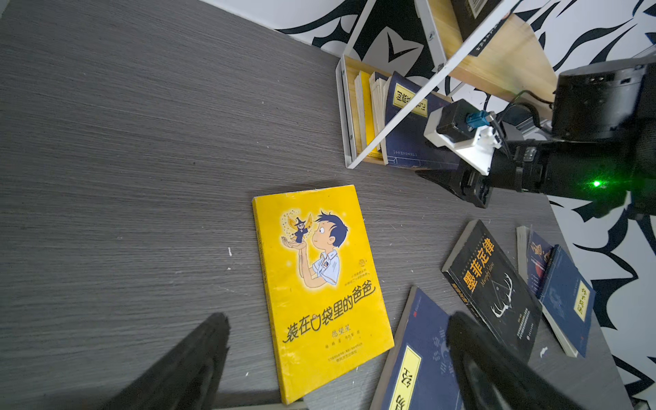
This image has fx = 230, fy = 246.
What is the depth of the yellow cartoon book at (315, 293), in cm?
30.1
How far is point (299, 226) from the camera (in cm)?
30.0
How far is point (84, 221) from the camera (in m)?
0.22
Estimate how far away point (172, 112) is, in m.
0.29
